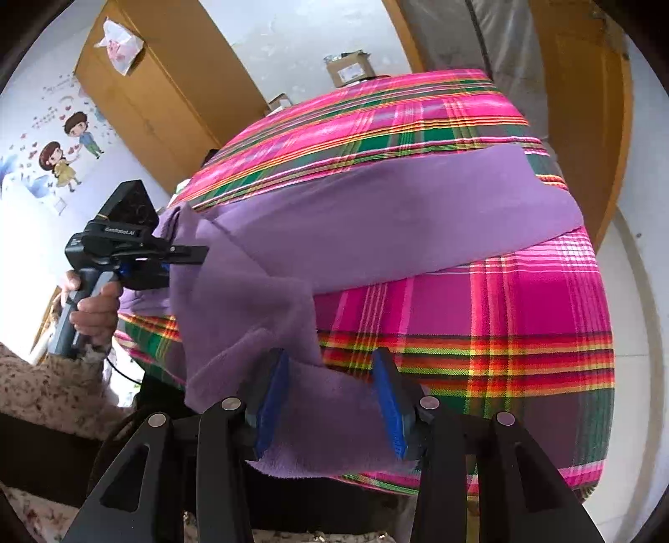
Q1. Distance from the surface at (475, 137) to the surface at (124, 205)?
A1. 40.1 cm or so.

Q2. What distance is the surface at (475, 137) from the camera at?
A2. About 21.4 cm from the camera.

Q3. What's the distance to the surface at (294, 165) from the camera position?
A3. Estimated at 33.3 cm.

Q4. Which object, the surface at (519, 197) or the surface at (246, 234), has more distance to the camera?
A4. The surface at (246, 234) is the more distant one.

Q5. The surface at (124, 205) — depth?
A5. 21.4 cm, roughly.

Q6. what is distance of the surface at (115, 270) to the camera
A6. It's 22.0 cm away.

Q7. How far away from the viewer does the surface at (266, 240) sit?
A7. It's roughly 23.0 cm from the lens.

